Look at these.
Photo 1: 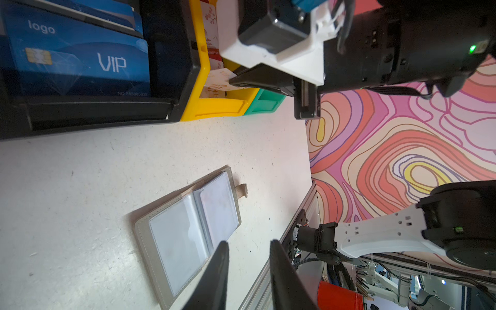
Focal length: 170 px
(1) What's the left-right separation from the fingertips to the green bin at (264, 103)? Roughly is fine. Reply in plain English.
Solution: The lateral move that lines the hand up with the green bin at (264, 103) is 0.03 meters right.
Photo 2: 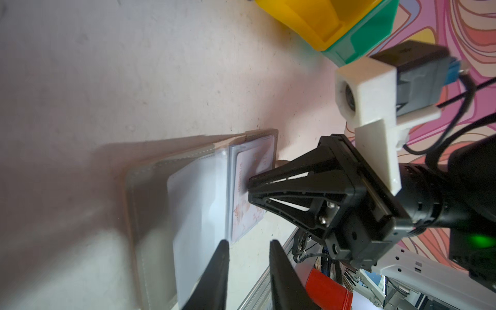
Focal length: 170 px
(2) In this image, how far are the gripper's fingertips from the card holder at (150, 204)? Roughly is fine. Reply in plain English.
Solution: Distance from the fingertips to the card holder at (150, 204): 0.06 meters.
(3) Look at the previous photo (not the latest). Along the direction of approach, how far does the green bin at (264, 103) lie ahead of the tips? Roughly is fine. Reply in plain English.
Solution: The along-axis distance from the fingertips to the green bin at (264, 103) works out to 0.27 meters.
